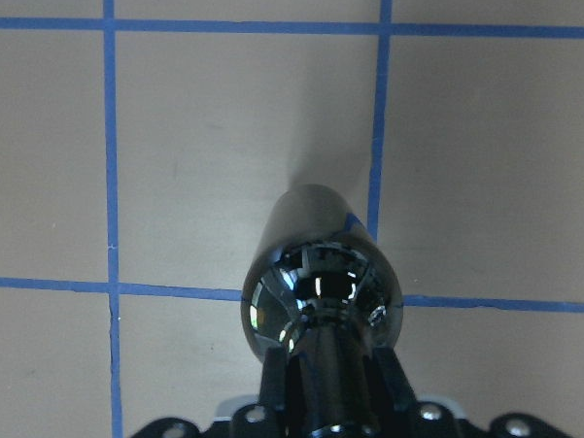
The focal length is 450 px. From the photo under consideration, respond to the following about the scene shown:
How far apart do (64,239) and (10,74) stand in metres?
0.156

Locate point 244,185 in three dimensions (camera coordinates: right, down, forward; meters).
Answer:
(-0.043, -0.031, 0.407)

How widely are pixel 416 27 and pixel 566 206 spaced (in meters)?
0.206

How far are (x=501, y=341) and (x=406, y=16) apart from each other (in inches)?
12.00

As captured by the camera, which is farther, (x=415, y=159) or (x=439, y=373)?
(x=439, y=373)

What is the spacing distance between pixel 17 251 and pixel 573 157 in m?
0.516

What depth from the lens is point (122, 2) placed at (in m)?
0.388

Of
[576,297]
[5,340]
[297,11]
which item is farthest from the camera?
[5,340]

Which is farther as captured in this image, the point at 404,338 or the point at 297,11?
the point at 404,338

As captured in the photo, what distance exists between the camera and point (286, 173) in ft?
1.325

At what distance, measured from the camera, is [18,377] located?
45.0 cm

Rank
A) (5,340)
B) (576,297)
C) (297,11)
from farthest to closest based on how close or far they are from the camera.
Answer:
(5,340) → (576,297) → (297,11)

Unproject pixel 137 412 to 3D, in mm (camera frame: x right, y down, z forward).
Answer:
(-153, 192, 448)

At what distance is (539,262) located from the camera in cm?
40.5

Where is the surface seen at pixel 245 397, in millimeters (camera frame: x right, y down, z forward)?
(-45, 174, 440)

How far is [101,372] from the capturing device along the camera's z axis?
444 mm

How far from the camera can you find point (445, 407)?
0.116 meters

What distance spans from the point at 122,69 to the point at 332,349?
1.146 ft

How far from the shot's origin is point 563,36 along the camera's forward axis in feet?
1.224

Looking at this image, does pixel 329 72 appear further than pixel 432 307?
No

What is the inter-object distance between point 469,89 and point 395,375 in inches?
12.53

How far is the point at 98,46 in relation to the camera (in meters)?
0.395

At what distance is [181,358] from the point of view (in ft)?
1.434
